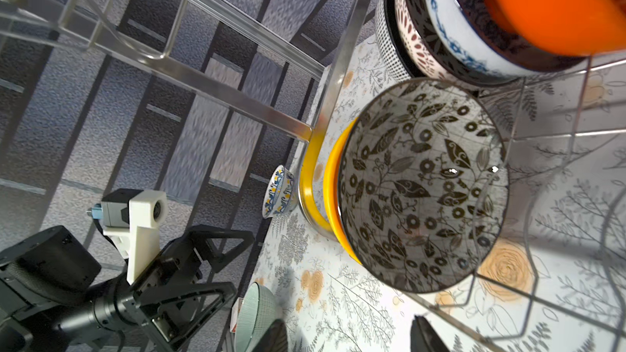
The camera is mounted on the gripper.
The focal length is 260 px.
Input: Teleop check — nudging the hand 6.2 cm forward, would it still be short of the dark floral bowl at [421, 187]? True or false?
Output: true
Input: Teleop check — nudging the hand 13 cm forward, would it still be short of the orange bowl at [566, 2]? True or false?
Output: false
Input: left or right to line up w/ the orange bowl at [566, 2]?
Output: right
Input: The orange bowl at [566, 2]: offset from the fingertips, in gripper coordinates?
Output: 0.088 m to the right, then 0.102 m up, then 0.063 m forward
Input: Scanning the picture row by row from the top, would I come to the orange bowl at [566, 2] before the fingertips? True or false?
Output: true
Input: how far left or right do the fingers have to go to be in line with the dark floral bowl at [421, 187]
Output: 0.056 m to the right
